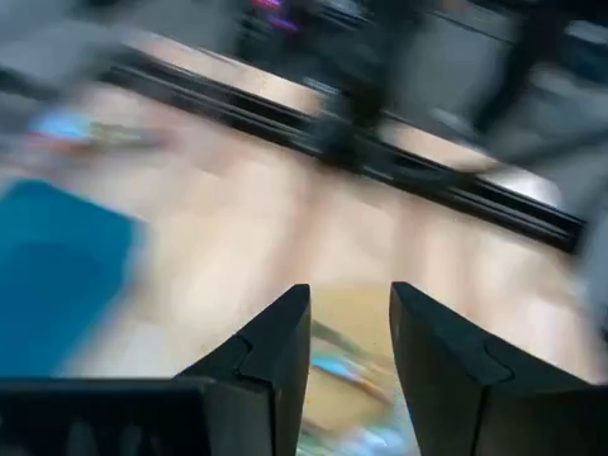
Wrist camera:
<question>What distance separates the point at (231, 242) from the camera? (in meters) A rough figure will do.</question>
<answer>0.45 meters</answer>
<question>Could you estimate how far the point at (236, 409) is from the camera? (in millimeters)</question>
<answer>42 millimeters</answer>
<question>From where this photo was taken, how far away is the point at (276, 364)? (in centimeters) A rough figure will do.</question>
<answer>6 centimeters</answer>
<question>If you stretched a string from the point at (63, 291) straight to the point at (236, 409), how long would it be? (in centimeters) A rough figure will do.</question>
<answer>39 centimeters</answer>
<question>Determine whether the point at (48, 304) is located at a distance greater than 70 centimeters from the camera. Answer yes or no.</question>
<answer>no</answer>
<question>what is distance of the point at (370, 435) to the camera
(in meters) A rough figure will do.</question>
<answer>0.33 meters</answer>
